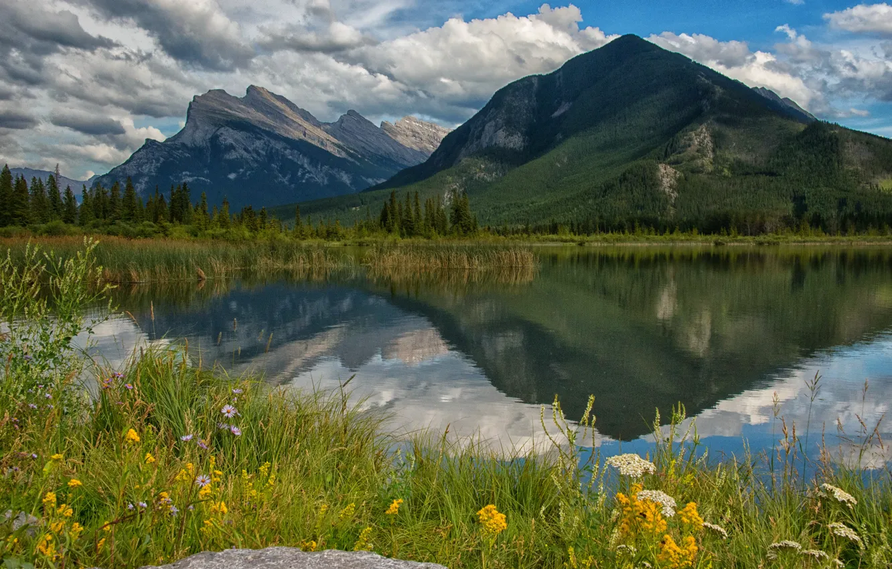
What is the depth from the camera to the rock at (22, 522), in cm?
294.9
